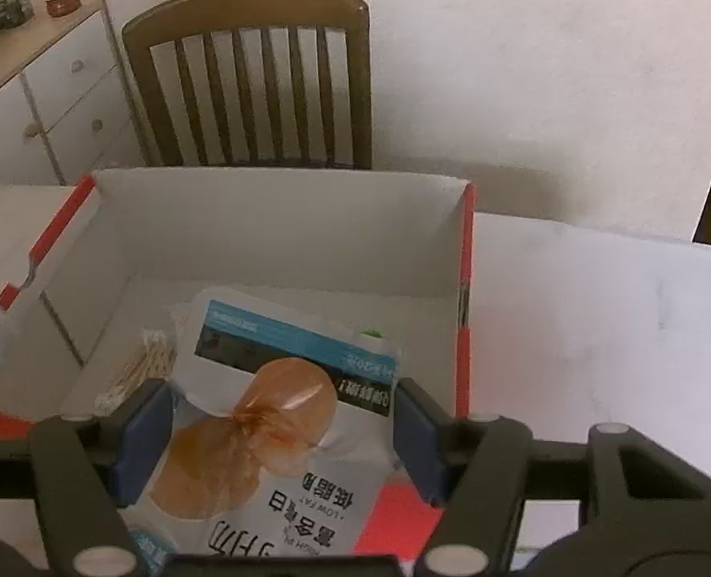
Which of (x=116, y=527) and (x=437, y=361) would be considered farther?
(x=437, y=361)

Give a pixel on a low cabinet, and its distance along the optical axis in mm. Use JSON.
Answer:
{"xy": [40, 81], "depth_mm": 903}

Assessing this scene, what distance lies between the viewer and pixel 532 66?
1044 mm

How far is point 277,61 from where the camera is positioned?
1.088 m

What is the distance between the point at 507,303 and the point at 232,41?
836mm

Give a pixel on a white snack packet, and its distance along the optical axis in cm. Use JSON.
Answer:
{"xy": [270, 424], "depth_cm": 14.2}

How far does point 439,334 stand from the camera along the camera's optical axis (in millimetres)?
429

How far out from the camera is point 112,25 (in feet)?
3.613

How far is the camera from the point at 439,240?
410 millimetres

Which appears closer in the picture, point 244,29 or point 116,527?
point 116,527

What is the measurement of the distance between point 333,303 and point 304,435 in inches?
12.34

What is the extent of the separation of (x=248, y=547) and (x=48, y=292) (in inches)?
12.10

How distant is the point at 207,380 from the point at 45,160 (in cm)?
99.3

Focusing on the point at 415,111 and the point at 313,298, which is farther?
the point at 415,111

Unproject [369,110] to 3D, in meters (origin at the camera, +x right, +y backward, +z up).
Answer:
(0.031, -1.078, 0.330)

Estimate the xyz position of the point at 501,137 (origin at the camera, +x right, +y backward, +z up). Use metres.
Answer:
(0.304, -1.168, 0.304)

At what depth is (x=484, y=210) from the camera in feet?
4.294

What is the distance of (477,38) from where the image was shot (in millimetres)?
1023

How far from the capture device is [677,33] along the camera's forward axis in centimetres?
92.7
